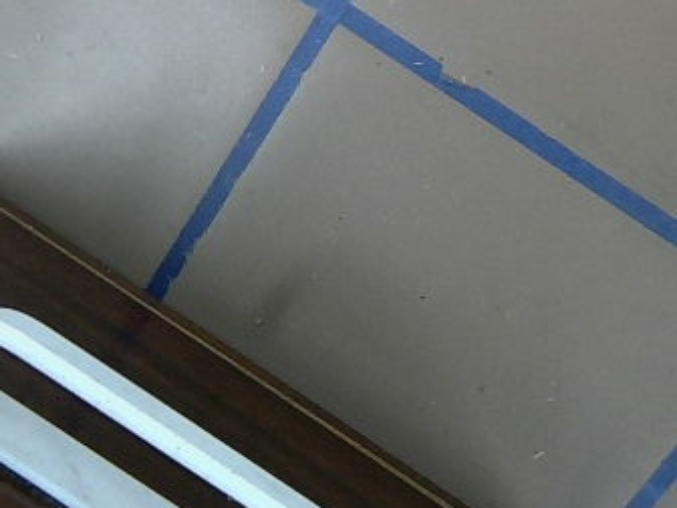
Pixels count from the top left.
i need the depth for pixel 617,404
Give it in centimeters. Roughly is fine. 43 cm
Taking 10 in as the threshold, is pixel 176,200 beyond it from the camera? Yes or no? Yes
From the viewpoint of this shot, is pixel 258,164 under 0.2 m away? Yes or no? No
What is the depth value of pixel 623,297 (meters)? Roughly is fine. 0.41 m
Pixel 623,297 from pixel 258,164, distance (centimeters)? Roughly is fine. 17 cm
